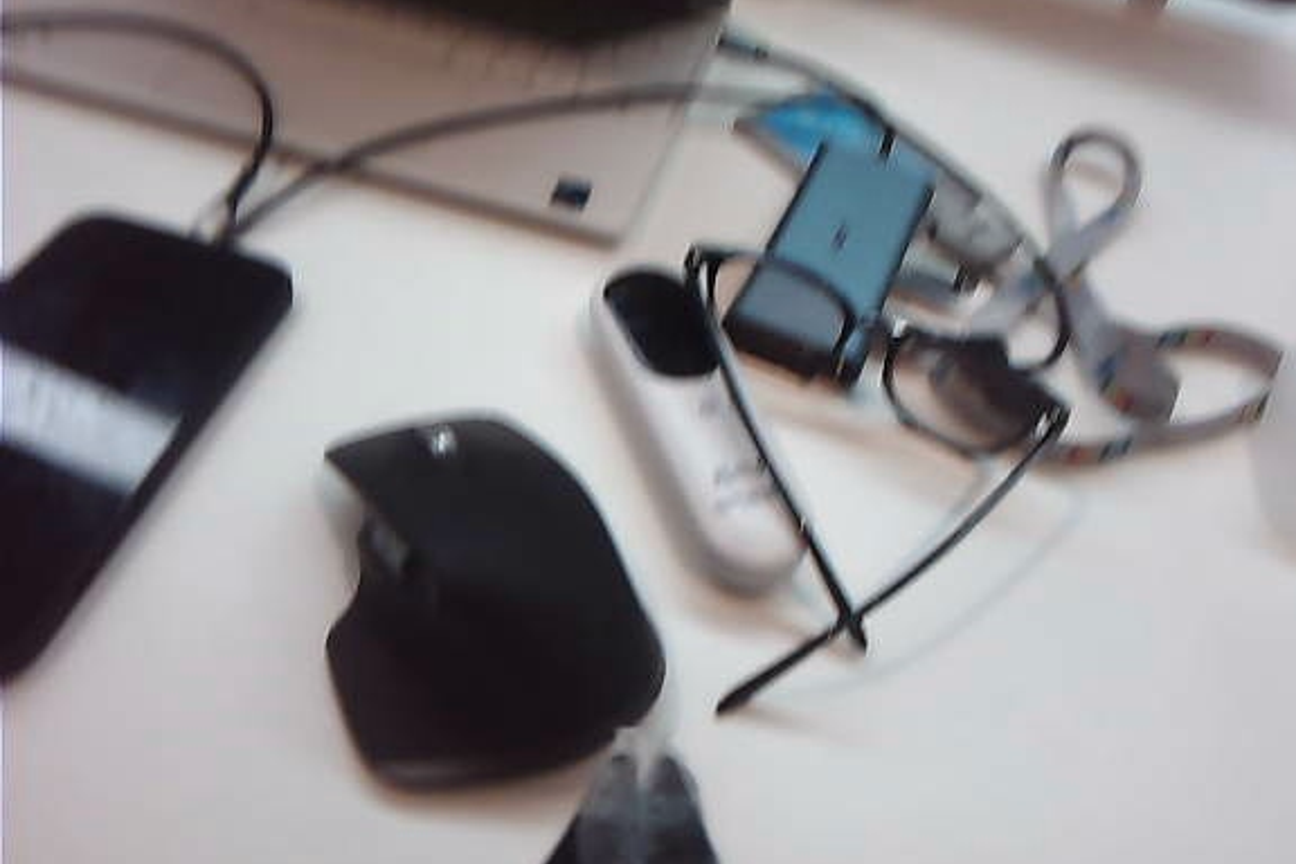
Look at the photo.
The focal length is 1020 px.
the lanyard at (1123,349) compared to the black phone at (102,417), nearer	the black phone
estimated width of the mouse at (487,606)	8.1 cm
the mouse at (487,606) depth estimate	24.9 cm
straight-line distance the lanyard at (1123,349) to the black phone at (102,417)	35.6 cm
